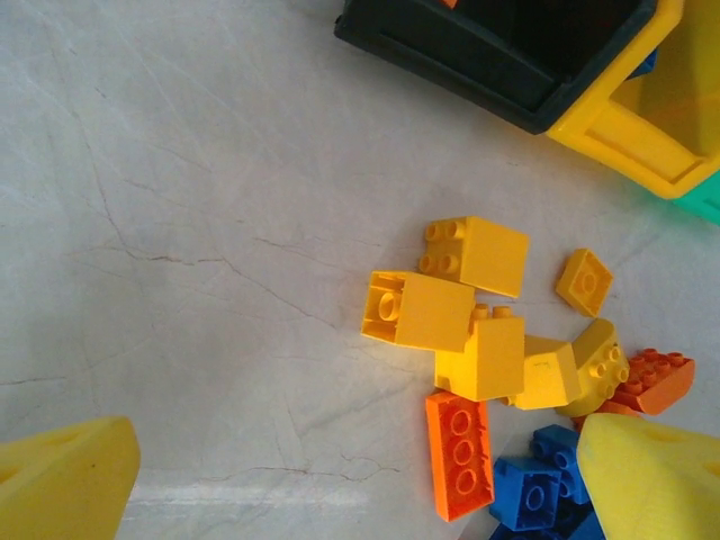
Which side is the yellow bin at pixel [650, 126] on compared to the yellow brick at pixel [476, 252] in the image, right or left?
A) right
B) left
A

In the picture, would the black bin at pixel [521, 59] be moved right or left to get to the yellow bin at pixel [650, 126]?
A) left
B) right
B

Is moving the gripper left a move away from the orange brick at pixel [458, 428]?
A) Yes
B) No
A

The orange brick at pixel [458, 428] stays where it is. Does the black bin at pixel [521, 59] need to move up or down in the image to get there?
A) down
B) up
A

